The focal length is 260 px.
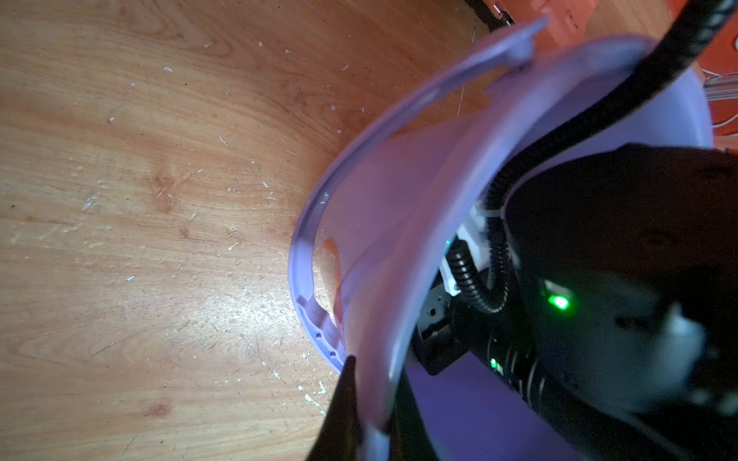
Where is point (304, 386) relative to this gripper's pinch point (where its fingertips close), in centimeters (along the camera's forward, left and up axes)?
(16.9, 7.0, -10.5)

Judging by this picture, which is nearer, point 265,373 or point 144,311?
point 144,311

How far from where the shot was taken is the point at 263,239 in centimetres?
21.5

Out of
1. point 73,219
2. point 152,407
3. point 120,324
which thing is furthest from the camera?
point 152,407

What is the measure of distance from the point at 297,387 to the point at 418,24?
34.4cm

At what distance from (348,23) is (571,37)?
0.682 feet

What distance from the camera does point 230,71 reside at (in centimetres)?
18.1

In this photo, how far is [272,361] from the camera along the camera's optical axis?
24.3cm

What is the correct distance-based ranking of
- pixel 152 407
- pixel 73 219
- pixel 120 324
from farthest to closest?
pixel 152 407, pixel 120 324, pixel 73 219

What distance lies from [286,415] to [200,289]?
0.505 ft

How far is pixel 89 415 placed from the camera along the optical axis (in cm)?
19.0

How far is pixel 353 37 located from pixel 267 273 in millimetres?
197

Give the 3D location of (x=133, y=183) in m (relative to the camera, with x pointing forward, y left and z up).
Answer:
(0.172, 0.159, 0.025)

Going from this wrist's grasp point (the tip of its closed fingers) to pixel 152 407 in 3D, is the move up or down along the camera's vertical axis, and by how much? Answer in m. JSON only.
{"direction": "down", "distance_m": 0.088}

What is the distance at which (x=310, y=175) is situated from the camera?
8.68 inches

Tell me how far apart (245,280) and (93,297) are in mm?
93

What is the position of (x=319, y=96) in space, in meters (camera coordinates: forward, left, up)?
(0.210, 0.042, 0.097)

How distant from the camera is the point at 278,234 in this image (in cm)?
22.0

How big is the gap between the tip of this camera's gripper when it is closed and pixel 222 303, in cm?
17.0

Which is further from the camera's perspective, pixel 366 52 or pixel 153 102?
pixel 366 52

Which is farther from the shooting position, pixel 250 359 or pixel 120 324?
pixel 250 359

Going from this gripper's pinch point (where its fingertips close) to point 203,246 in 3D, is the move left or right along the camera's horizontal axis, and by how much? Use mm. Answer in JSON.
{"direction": "left", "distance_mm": 129}

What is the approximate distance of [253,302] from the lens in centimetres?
22.3

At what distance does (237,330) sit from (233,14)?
22.5cm

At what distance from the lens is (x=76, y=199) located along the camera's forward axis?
0.162 metres

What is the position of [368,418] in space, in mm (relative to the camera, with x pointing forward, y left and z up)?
(65, 1, -46)

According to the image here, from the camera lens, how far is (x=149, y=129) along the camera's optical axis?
0.555 feet
